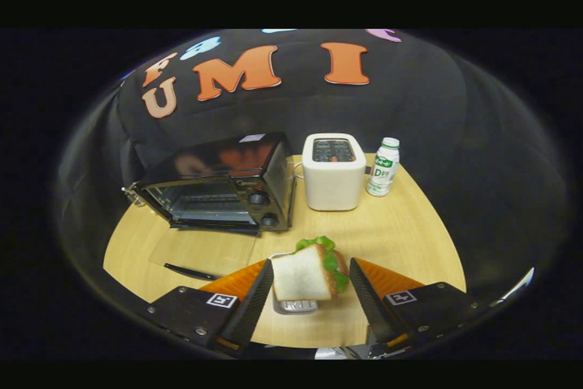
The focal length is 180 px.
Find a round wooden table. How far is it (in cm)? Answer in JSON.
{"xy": [408, 233], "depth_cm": 33.6}
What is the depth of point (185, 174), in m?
0.255
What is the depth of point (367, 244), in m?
0.327
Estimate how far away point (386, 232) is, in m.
0.344
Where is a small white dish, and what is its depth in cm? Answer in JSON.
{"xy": [296, 306], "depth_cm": 24.1}
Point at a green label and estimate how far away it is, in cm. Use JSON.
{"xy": [384, 161], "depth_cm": 34.6}
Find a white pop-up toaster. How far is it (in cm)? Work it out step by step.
Pixel: (333, 178)
Edge pixels: (304, 171), (364, 171)
Apparent span = 364 − 304 = 60 px
Physical span ≈ 10.9 cm
Depth = focal length × physical span / apparent span = 180 × 10.9 / 60 = 32.7 cm
